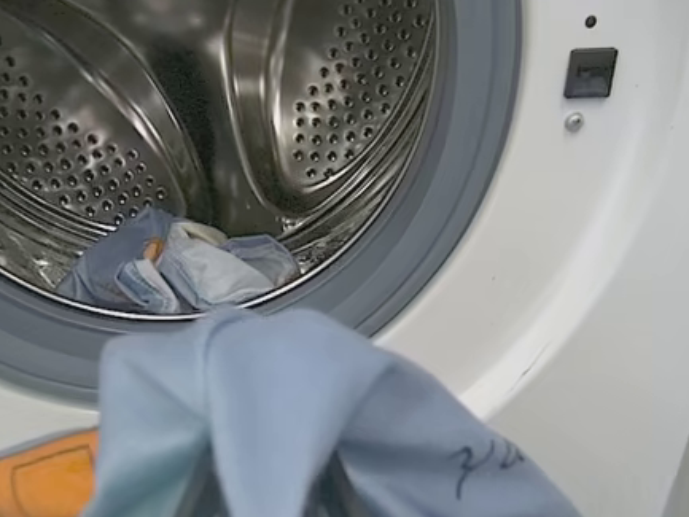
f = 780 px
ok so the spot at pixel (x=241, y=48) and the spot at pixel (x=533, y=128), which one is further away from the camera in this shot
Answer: Looks like the spot at pixel (x=241, y=48).
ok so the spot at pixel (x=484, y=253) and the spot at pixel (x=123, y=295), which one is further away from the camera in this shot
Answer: Looks like the spot at pixel (x=123, y=295).
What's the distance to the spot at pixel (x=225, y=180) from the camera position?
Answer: About 68.9cm.
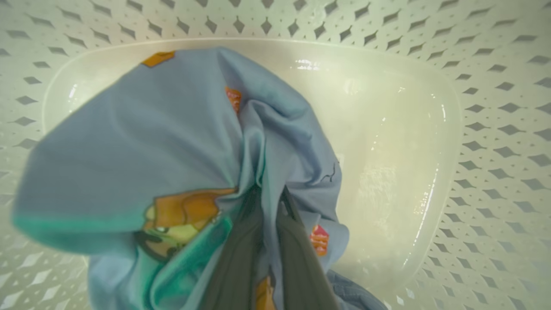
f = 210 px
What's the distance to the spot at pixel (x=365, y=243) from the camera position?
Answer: About 17.5cm.
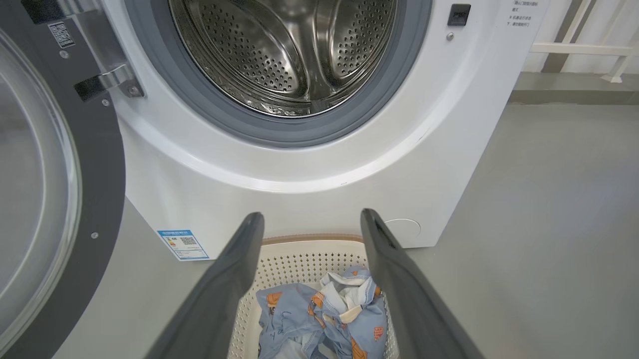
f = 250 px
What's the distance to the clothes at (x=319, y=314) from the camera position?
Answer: About 39.3cm.
